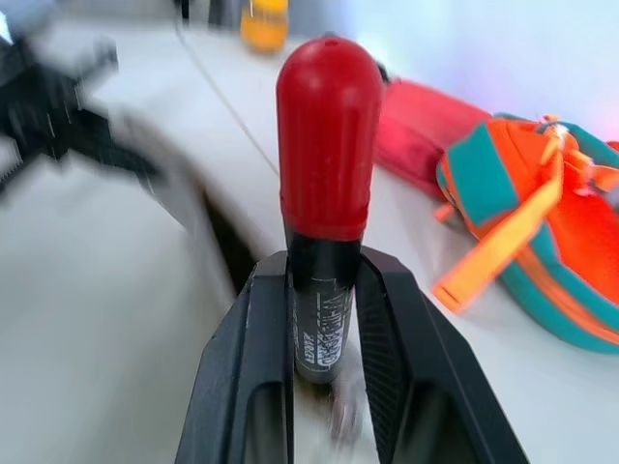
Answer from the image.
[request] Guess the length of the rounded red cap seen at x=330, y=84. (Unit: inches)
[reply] Probably 1.5 in.
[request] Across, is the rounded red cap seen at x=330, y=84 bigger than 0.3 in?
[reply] Yep.
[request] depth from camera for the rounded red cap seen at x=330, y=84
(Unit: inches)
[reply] The depth is 2.5 in.
